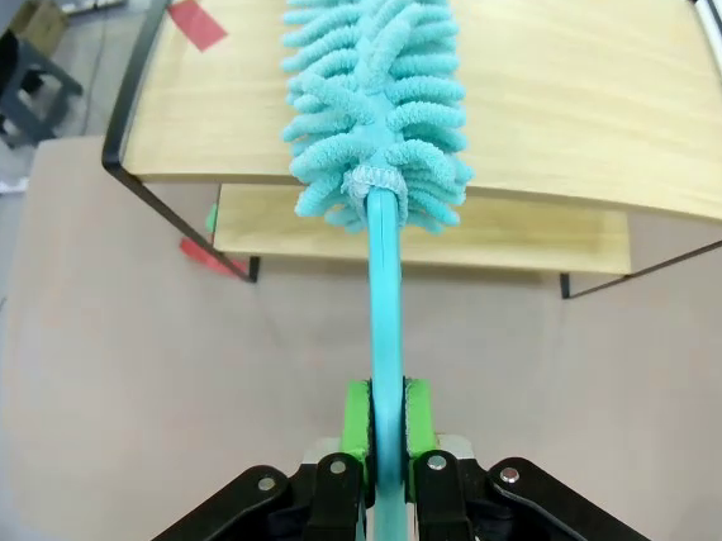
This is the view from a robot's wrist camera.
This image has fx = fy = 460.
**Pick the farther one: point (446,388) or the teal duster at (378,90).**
That would be point (446,388).

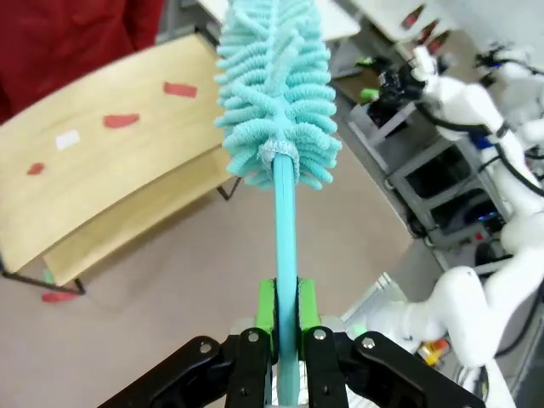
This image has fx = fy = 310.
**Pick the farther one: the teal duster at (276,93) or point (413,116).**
That would be point (413,116).

